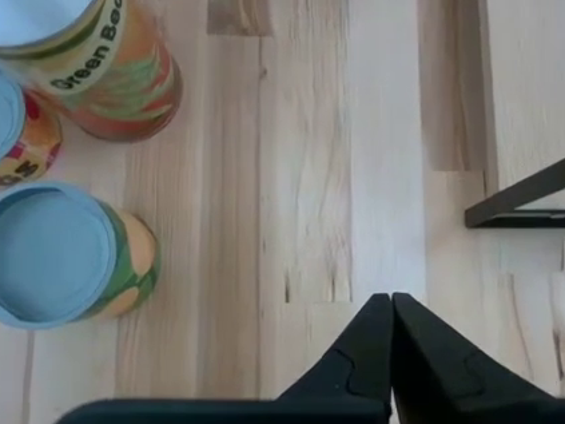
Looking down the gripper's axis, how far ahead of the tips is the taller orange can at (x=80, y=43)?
8.9 cm

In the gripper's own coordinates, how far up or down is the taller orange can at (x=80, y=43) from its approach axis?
Up by 6.8 cm

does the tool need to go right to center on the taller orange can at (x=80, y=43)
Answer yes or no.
No

